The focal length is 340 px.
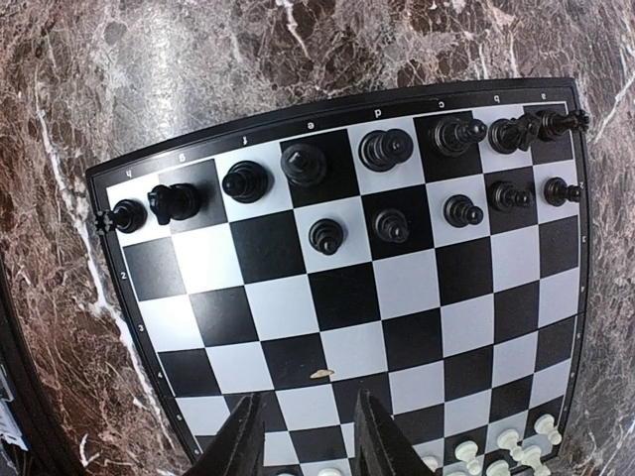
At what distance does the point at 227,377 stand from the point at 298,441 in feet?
0.202

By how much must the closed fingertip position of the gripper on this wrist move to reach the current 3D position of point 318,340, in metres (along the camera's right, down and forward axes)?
(0.005, 0.000, 0.075)

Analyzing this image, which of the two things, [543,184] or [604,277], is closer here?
[543,184]

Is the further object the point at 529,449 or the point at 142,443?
the point at 142,443

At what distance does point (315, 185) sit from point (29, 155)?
19.5 centimetres

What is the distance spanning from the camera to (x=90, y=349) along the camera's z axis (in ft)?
0.643

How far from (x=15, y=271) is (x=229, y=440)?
0.234 m

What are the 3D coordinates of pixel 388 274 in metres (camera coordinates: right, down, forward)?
(0.039, 0.017, 0.161)

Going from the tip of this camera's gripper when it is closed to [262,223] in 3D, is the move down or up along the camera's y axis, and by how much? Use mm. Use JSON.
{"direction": "up", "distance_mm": 59}

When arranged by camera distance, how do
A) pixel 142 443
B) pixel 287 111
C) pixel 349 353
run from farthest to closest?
pixel 142 443 > pixel 349 353 > pixel 287 111

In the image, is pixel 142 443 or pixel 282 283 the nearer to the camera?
pixel 282 283

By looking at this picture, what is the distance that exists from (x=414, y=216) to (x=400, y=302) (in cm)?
4.3

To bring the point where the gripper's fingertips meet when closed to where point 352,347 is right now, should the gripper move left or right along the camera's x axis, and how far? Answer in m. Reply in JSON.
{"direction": "right", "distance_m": 0.023}

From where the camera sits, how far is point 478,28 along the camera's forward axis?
0.150 meters

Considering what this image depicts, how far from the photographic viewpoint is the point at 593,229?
0.553 feet

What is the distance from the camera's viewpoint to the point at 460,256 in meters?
0.158

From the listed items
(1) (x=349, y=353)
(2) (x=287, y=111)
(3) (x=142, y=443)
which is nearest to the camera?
(2) (x=287, y=111)

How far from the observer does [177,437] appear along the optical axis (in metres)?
0.189

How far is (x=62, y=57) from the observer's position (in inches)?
6.26

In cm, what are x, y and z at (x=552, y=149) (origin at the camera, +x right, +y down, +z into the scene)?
(13.1, -4.8, 14.6)

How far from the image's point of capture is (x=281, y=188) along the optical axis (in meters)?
0.155

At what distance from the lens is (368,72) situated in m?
0.159

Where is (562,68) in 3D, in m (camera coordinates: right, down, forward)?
(0.156, -0.104, 0.151)

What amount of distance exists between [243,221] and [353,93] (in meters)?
0.085

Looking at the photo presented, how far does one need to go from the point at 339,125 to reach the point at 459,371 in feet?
0.483

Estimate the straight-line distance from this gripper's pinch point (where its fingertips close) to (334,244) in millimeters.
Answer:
66

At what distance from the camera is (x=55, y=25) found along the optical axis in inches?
6.07
